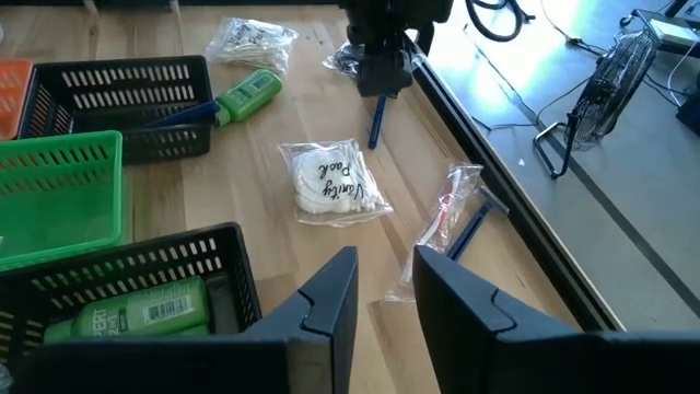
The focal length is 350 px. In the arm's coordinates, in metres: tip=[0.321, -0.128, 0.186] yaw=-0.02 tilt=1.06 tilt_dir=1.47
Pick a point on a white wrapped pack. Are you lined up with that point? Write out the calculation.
White wrapped pack: at (328, 183)
Going straight down, the gripper lands at: (336, 391)
Error right in the image ≈ -0.016 m
Error up in the image ≈ 0.174 m
Image right, in the arm's axes = (cos(yaw), sin(yaw)) = (cos(-0.02), sin(-0.02)) = (1.000, -0.020)
Image up, in the arm's axes = (-sin(yaw), cos(yaw)) = (0.020, 1.000)
Move = error right * image right + error up * image up = -0.016 * (1.000, -0.020) + 0.174 * (0.020, 1.000) = (-0.013, 0.174) m
Goal = tip + move = (0.321, -0.128) + (-0.013, 0.174) = (0.308, 0.046) m
Length of the move = sqrt((-0.013)^2 + 0.174^2) = 0.174 m
Lined up (within 0.02 m)? 0.174 >= 0.02, so no
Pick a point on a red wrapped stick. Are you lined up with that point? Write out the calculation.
Red wrapped stick: at (443, 219)
Going straight down, the gripper lands at: (336, 391)
Error right in the image ≈ 0.104 m
Error up in the image ≈ 0.159 m
Image right, in the arm's axes = (cos(yaw), sin(yaw)) = (cos(-0.02), sin(-0.02)) = (1.000, -0.020)
Image up, in the arm's axes = (-sin(yaw), cos(yaw)) = (0.020, 1.000)
Move = error right * image right + error up * image up = 0.104 * (1.000, -0.020) + 0.159 * (0.020, 1.000) = (0.107, 0.157) m
Goal = tip + move = (0.321, -0.128) + (0.107, 0.157) = (0.428, 0.029) m
Length of the move = sqrt(0.107^2 + 0.157^2) = 0.190 m
Lined up (within 0.02 m)? 0.190 >= 0.02, so no
